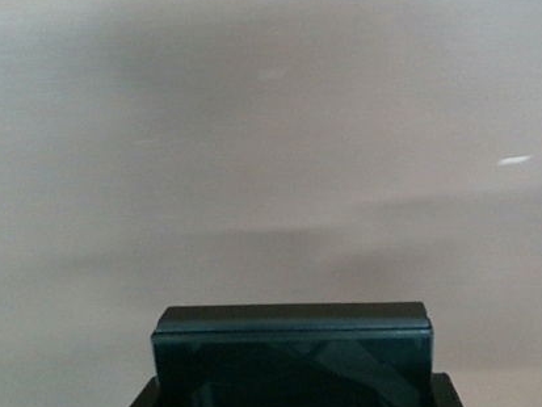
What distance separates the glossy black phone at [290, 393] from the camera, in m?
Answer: 0.133 metres.
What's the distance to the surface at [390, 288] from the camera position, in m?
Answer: 0.216 metres.
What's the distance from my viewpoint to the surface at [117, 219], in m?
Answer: 0.222 metres.
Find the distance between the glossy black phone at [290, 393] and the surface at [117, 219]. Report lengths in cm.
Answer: 12.1 centimetres.
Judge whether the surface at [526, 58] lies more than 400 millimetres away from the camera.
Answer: Nope.
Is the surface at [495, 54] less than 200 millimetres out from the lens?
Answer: Yep.
